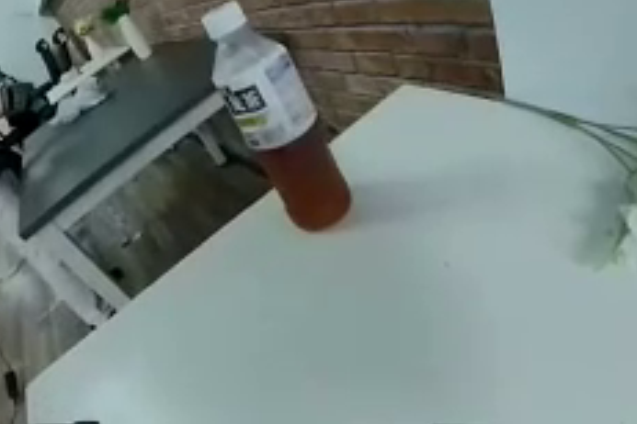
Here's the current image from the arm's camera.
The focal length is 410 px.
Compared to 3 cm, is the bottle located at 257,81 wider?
Yes
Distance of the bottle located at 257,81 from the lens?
Roughly 29.0 cm
